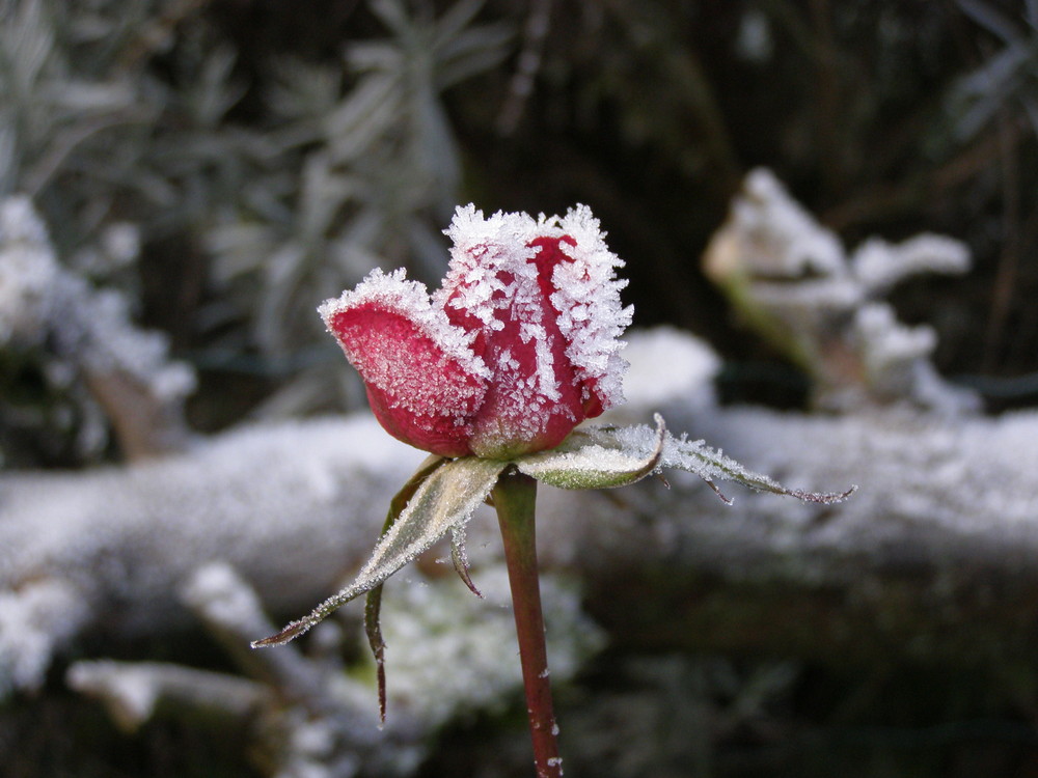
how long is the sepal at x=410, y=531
Around 30 millimetres.
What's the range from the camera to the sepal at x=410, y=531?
Around 119 millimetres.
